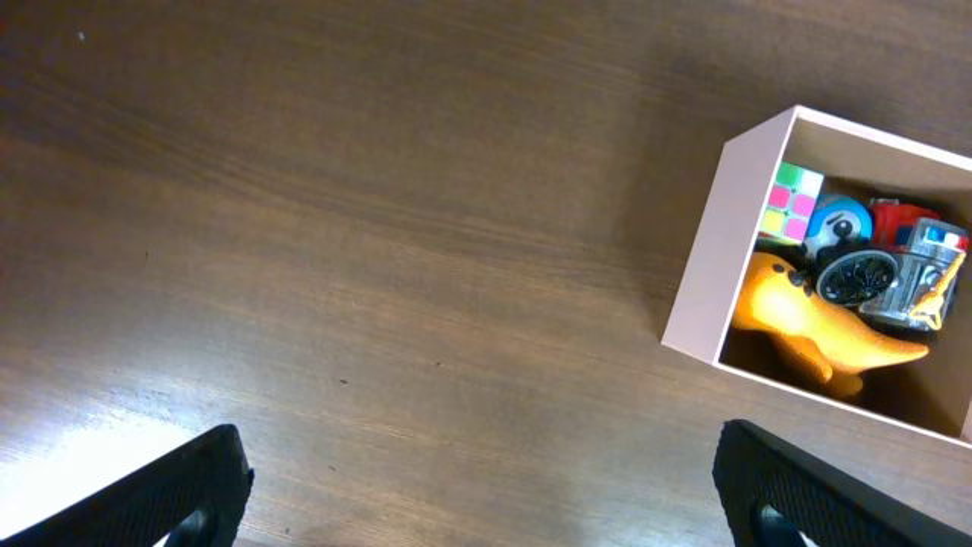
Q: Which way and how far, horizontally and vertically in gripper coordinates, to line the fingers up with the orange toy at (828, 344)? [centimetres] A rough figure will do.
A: The sideways and vertical offset from the gripper's axis to the orange toy at (828, 344) is 25 cm right and 14 cm down.
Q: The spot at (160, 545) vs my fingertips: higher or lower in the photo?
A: In the photo, the spot at (160, 545) appears lower than the fingertips.
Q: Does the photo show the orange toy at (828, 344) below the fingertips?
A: No.
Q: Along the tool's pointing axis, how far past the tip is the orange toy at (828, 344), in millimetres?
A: The approach depth from the fingertips to the orange toy at (828, 344) is about 236 mm.
